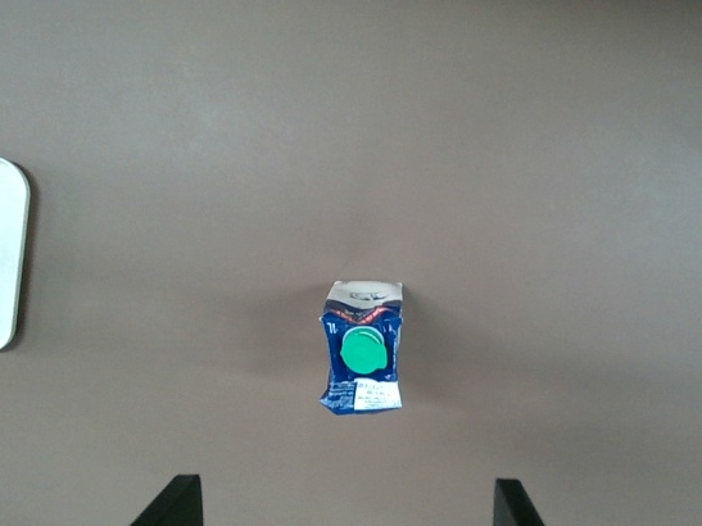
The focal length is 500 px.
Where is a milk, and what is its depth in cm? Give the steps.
Position in the image: (363, 348)
Edge pixels: (329, 347), (398, 347)
Apparent size = 398 - 329 = 69 px
Physical size ~ 5.2 cm
Depth = focal length * physical size / apparent size = 500 * 5.2 / 69 = 37.7 cm
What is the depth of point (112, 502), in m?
0.604
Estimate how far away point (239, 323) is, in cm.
56.0
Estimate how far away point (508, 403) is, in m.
0.571
